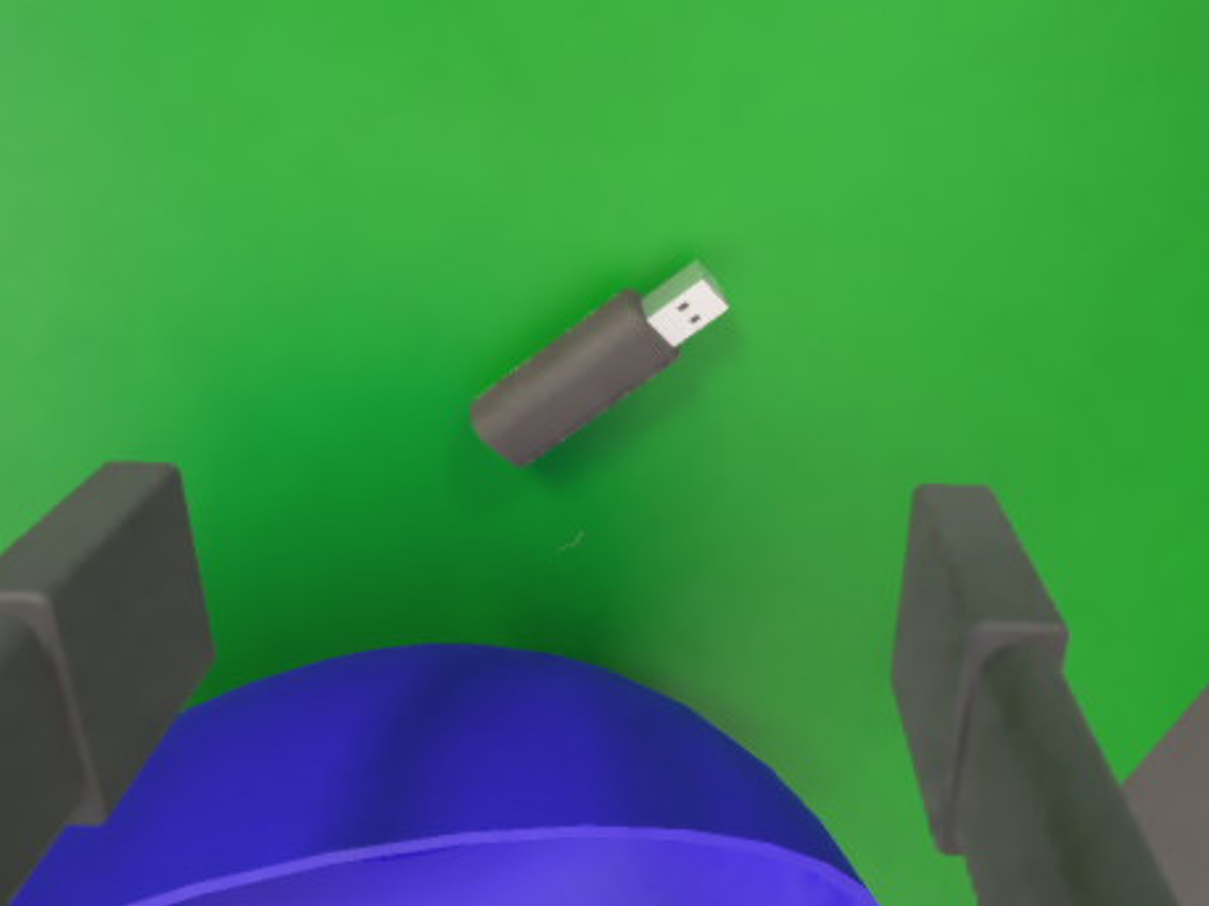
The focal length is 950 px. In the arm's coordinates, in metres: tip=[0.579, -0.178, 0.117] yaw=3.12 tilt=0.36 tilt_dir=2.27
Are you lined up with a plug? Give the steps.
Plug: at (595, 365)
Where the gripper would land: (498, 229)
Error right in the image ≈ 0.013 m
Error up in the image ≈ -0.022 m
Image right, in the arm's axes = (cos(yaw), sin(yaw)) = (cos(3.12), sin(3.12)) = (-1.000, 0.022)
Image up, in the arm's axes = (-sin(yaw), cos(yaw)) = (-0.022, -1.000)
Move = error right × image right + error up × image up = 0.013 × (-1.000, 0.022) + (-0.022) × (-0.022, -1.000) = (-0.013, 0.022) m
Goal = tip + move = (0.579, -0.178) + (-0.013, 0.022) = (0.566, -0.156) m
Distance to move = √((-0.013)² + 0.022²) = 0.026 m
Lined up (within 0.02 m)? 0.026 ≥ 0.02, so no
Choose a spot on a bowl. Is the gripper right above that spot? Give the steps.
Bowl: at (439, 785)
Where the gripper would land: (498, 229)
Error right in the image ≈ -0.018 m
Error up in the image ≈ -0.054 m
Image right, in the arm's axes = (cos(yaw), sin(yaw)) = (cos(3.12), sin(3.12)) = (-1.000, 0.022)
Image up, in the arm's axes = (-sin(yaw), cos(yaw)) = (-0.022, -1.000)
Move = error right × image right + error up × image up = -0.018 × (-1.000, 0.022) + (-0.054) × (-0.022, -1.000) = (0.019, 0.054) m
Goal = tip + move = (0.579, -0.178) + (0.019, 0.054) = (0.598, -0.124) m
Distance to move = √(0.019² + 0.054²) = 0.057 m
Lined up (within 0.02 m)? 0.057 ≥ 0.02, so no
